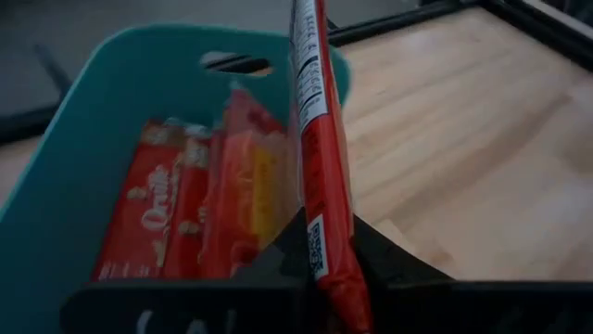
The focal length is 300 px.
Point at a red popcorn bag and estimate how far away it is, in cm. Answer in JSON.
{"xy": [324, 160], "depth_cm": 8.4}
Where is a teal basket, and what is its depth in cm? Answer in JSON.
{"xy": [145, 80], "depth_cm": 24.4}
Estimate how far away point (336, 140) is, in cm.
8.9
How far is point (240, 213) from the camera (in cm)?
17.8
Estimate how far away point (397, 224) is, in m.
0.274
